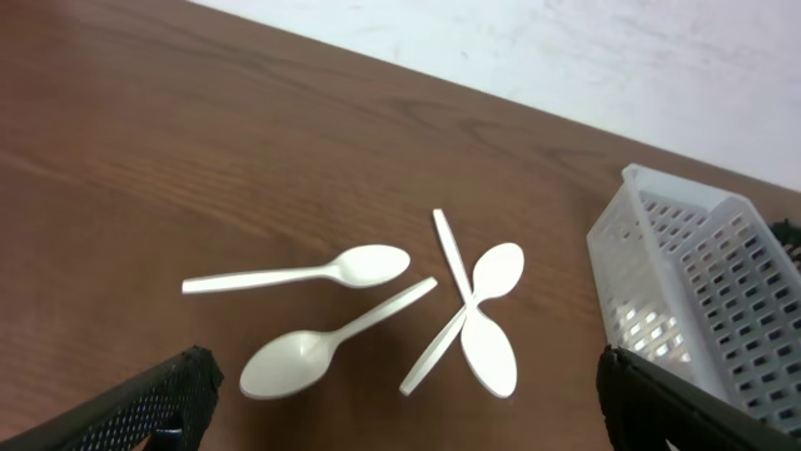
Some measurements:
If the robot was trying to centre the basket at pixel (x=698, y=277), did its aim overshoot to the right?

No.

With the camera's leftward direction counted as positive, is the sideways correction the gripper needs to line up with the white spoon at pixel (x=498, y=267) negative or positive?

Negative.

If this photo were mirrored left to right, would the basket at pixel (x=698, y=277) end up on the left half?

Yes.

